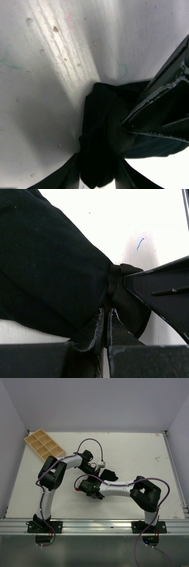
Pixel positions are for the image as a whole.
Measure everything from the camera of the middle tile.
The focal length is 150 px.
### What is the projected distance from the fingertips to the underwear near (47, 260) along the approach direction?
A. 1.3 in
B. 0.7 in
B. 0.7 in

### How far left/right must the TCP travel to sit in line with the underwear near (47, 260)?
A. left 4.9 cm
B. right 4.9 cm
A. left 4.9 cm

